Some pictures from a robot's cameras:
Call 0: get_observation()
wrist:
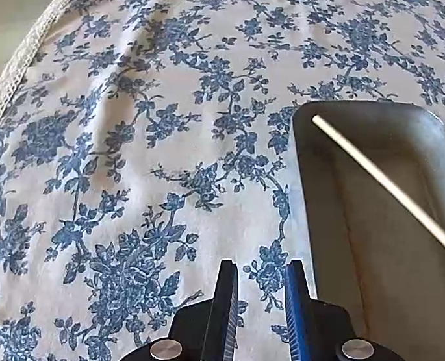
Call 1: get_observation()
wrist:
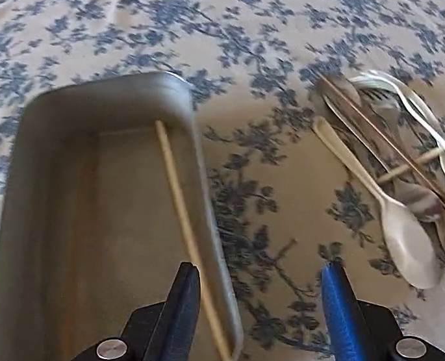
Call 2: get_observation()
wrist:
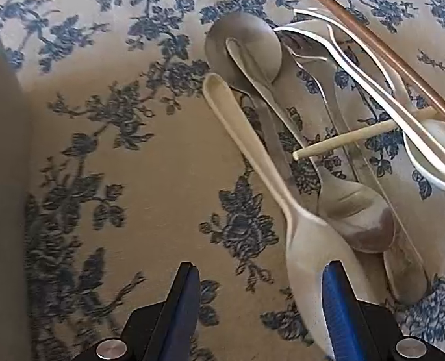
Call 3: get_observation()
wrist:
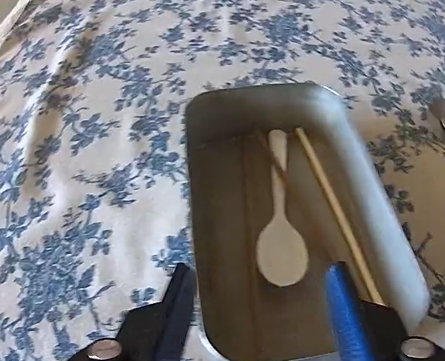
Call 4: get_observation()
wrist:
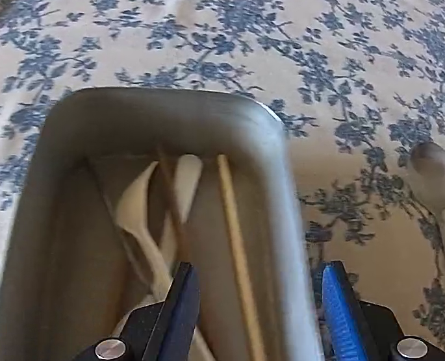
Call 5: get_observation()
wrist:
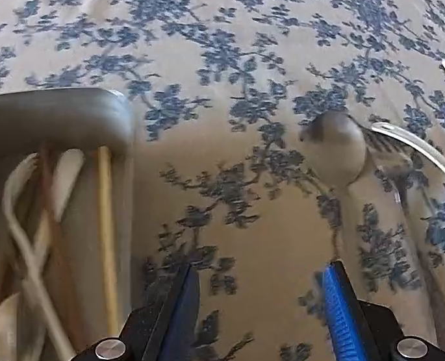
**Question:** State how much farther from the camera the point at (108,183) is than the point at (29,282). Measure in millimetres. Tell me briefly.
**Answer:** Roughly 41 mm.

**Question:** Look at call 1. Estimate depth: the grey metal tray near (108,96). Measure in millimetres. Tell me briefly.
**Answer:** 284 mm, roughly.

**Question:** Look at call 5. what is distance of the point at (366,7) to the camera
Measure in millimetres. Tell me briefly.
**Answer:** Somewhere near 401 mm.

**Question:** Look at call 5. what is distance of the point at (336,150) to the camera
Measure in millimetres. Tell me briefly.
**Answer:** Roughly 258 mm from the viewpoint.

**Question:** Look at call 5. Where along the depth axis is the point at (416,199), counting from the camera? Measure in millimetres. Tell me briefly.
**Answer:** Looks like 246 mm.

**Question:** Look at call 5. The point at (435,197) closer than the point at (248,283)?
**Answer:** no

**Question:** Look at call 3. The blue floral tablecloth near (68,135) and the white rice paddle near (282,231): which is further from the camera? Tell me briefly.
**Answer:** Looks like the blue floral tablecloth.

